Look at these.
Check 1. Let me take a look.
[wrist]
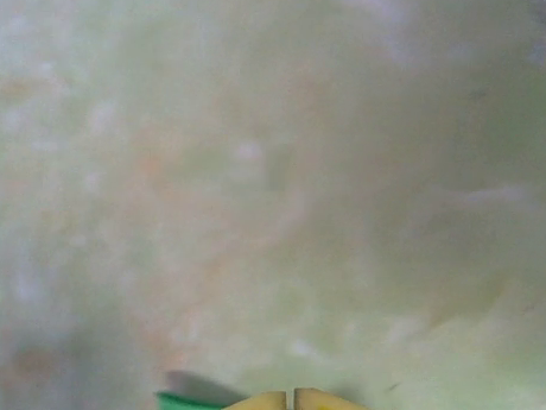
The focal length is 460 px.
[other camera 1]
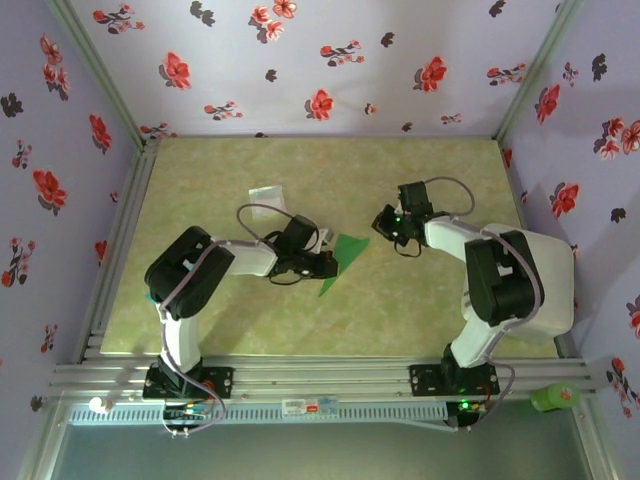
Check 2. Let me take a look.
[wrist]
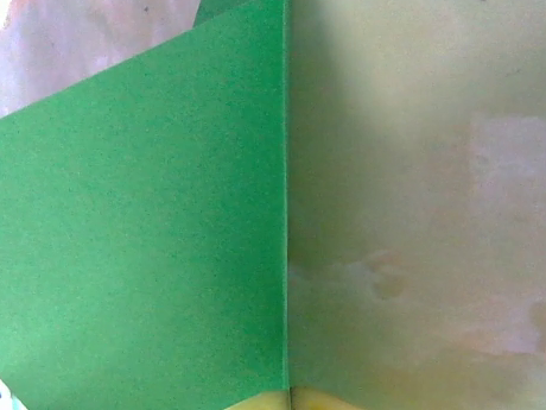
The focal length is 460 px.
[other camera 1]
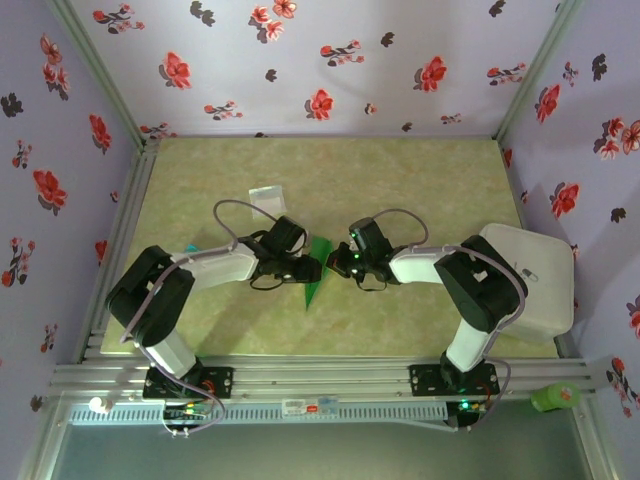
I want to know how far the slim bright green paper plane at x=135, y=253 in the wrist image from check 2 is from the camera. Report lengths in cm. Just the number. 9.2
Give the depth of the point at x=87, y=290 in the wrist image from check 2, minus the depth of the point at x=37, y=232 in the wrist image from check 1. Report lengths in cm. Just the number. -14.3
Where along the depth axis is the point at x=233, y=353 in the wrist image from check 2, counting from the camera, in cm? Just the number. 10.2
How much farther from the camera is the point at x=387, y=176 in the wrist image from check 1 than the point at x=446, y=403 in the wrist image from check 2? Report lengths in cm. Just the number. 3.7
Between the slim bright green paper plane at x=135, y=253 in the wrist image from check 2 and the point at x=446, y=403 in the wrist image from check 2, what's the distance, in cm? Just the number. 6.6
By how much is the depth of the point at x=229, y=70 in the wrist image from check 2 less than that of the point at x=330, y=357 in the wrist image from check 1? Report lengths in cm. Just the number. 4.6
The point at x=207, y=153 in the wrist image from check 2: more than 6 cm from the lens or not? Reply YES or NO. YES
